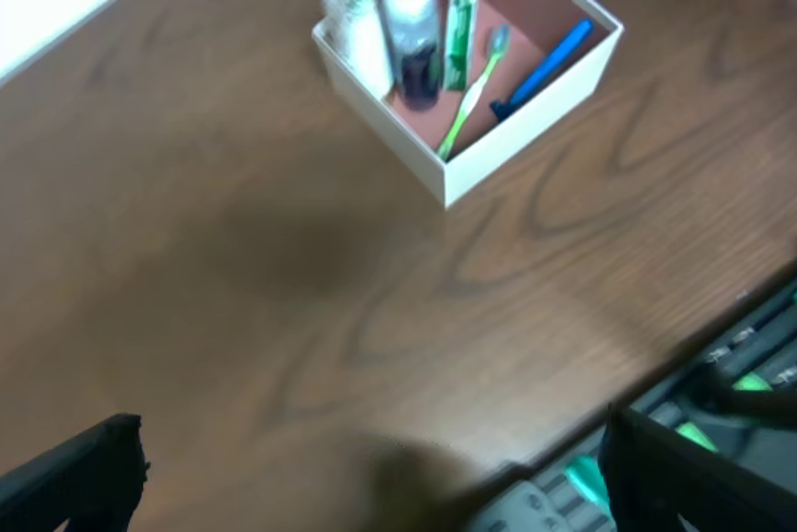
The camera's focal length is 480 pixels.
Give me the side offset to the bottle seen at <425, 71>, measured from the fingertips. Right: 5.6 cm
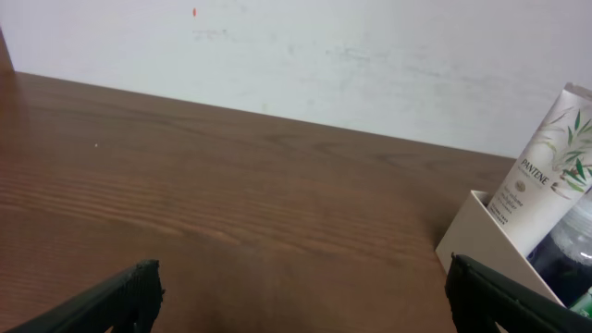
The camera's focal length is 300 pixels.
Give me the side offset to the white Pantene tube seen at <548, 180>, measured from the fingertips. Right: 19.8 cm
